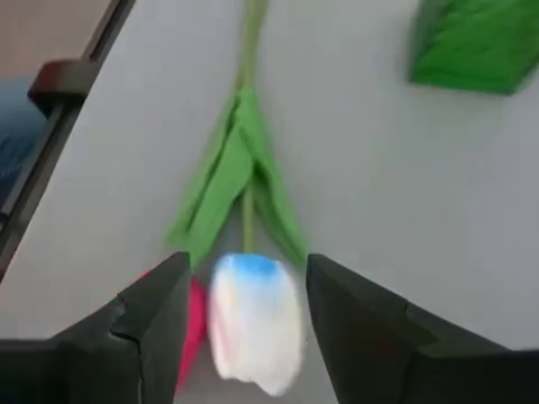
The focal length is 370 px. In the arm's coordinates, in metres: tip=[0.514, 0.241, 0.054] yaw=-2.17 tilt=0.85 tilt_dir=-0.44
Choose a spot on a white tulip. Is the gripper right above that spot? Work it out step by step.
White tulip: at (252, 317)
Where the gripper would land: (260, 290)
Offset right in the picture ≈ -0.003 m
Offset up in the picture ≈ -0.009 m
Picture right, in the arm's axes = (cos(yaw), sin(yaw)) = (cos(-2.17), sin(-2.17)) = (-0.564, -0.826)
Picture up, in the arm's axes = (-sin(yaw), cos(yaw)) = (0.826, -0.564)
Move = offset right × picture right + offset up × picture up = -0.003 × (-0.564, -0.826) + (-0.009) × (0.826, -0.564) = (-0.006, 0.008) m
Target = tip + move = (0.514, 0.241) + (-0.006, 0.008) = (0.508, 0.249) m
Length of the move = √((-0.006)² + 0.008²) = 0.010 m
Lined up (within 0.02 m)? 0.010 < 0.02, so yes
